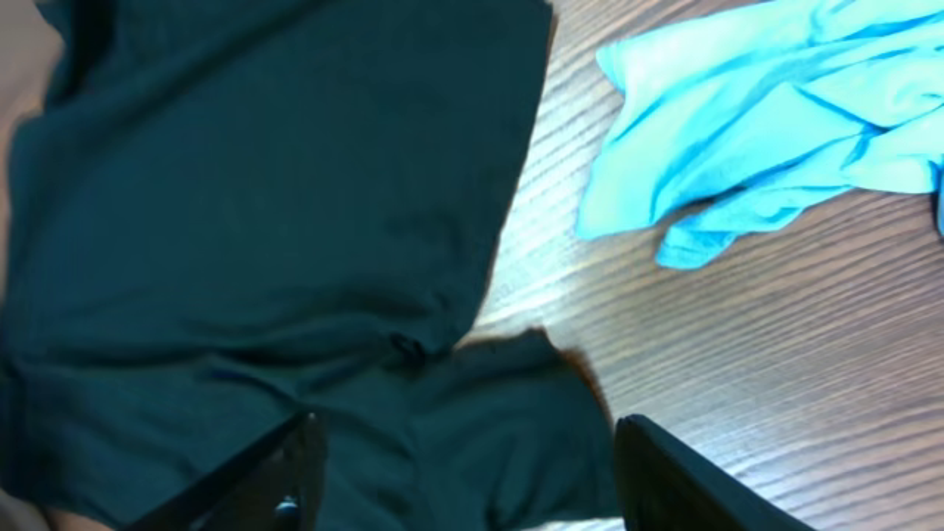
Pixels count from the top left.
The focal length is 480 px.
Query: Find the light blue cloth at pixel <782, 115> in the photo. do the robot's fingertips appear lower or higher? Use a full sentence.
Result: In the photo, the robot's fingertips appear lower than the light blue cloth at pixel <782, 115>.
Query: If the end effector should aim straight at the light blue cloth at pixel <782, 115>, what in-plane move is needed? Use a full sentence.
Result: To aim the arm at the light blue cloth, jog it 16.3 cm right and 3.9 cm up.
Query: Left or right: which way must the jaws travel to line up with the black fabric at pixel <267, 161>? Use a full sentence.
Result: In this image, the black fabric at pixel <267, 161> sits on the gripper's left.
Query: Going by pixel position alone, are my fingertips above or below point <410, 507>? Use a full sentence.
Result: The fingertips appear above point <410, 507> in the photo.
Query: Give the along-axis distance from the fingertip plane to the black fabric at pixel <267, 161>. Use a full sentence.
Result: For the fingertips to be even with the black fabric at pixel <267, 161>, the arm must advance 30.3 cm.
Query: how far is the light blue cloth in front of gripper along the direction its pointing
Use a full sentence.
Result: Along the tool axis, the light blue cloth sits beyond the tool tip by 18.7 cm.
